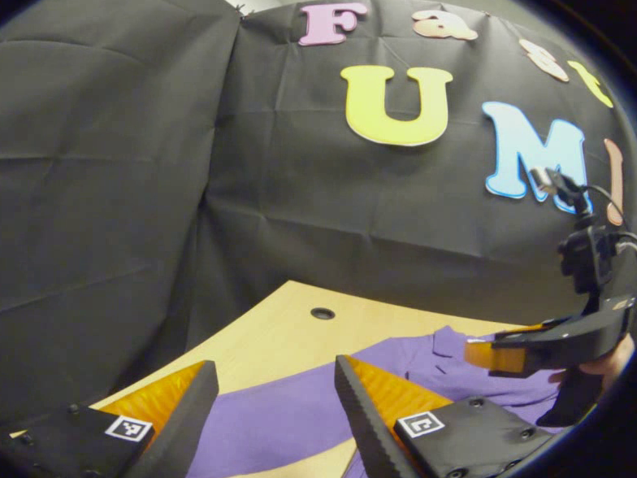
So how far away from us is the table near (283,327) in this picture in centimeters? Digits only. 45.0
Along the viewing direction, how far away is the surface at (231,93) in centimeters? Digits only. 73.4
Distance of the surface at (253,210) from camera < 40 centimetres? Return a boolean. False
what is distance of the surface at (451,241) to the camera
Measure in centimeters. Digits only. 63.8
